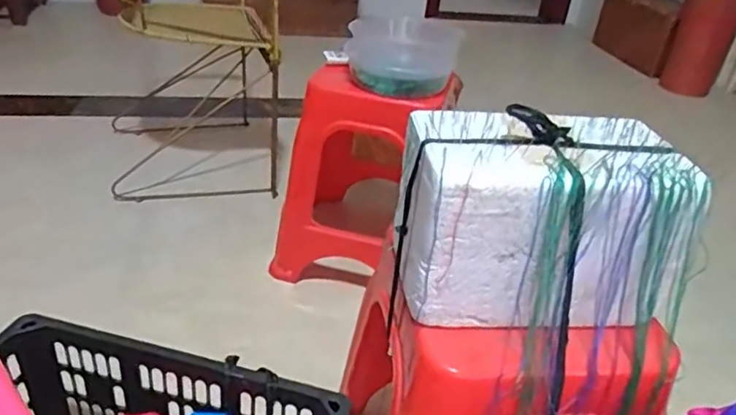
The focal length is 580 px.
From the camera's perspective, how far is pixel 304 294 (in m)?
1.335

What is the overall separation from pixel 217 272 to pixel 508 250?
3.022ft

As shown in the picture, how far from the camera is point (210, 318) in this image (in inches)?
48.77

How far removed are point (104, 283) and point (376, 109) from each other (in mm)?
706

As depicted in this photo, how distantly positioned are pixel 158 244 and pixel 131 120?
0.626 metres

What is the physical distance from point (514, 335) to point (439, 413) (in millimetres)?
113

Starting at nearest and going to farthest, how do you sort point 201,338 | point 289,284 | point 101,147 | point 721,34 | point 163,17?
1. point 201,338
2. point 289,284
3. point 163,17
4. point 101,147
5. point 721,34

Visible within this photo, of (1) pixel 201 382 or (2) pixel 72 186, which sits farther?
(2) pixel 72 186

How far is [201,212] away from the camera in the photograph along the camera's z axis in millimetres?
1531

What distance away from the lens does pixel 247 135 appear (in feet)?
6.191

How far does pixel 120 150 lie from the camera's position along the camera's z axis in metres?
1.710

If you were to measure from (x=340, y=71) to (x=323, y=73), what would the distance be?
0.037 metres

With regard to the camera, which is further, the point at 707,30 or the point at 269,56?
the point at 707,30

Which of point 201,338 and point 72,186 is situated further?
point 72,186

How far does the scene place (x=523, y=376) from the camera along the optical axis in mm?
582

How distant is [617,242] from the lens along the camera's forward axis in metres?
0.567

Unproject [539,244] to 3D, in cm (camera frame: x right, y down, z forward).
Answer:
(16.4, 3.5, 55.6)

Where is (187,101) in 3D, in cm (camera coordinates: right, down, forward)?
(-57.8, -34.0, 187.1)

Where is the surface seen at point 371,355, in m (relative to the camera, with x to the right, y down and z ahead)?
(0.006, 0.262, 1.035)

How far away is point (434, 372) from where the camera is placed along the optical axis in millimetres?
596

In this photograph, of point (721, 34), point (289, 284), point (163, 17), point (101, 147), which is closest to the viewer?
point (289, 284)

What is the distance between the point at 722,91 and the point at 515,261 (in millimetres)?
2439

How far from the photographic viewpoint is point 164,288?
1.290m
